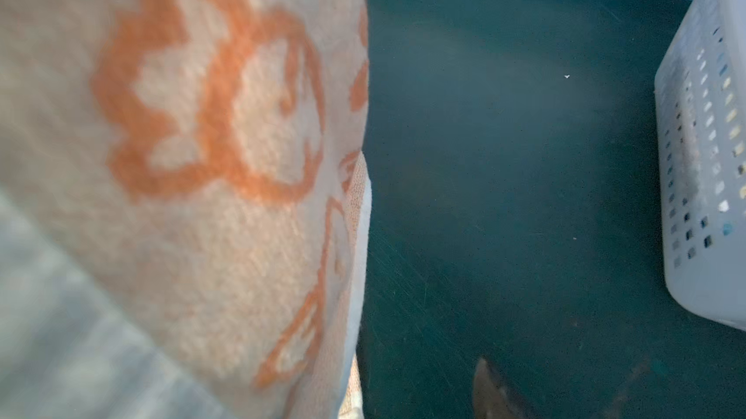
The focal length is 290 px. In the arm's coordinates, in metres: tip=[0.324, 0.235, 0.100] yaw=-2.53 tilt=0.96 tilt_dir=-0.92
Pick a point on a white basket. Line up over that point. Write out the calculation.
White basket: pixel (699, 200)
Going straight down, the gripper lands at: (367, 378)
Gap right in the picture ≈ 0.191 m
Gap up in the picture ≈ 0.081 m
Picture right, in the arm's axes = (cos(yaw), sin(yaw)) = (cos(-2.53), sin(-2.53)) = (-0.819, -0.574)
Picture up, in the arm's axes = (-sin(yaw), cos(yaw)) = (0.574, -0.819)
Move = gap right × picture right + gap up × picture up = 0.191 × (-0.819, -0.574) + 0.081 × (0.574, -0.819) = (-0.110, -0.176) m
Goal = tip + move = (0.324, 0.235) + (-0.110, -0.176) = (0.214, 0.059) m
Length of the move = √((-0.110)² + (-0.176)²) = 0.208 m
Lined up already (within 0.02 m)? 0.208 ≥ 0.02, so no
